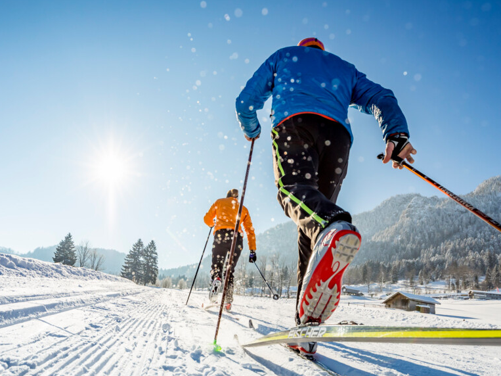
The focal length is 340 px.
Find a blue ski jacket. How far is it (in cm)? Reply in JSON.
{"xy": [314, 91], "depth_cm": 168.7}
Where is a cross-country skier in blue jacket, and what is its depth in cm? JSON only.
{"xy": [317, 158], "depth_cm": 169.4}
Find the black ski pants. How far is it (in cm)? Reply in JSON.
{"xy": [310, 177], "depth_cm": 160.1}
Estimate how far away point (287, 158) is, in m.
1.660
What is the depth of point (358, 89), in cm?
185.4
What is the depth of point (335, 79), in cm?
175.7
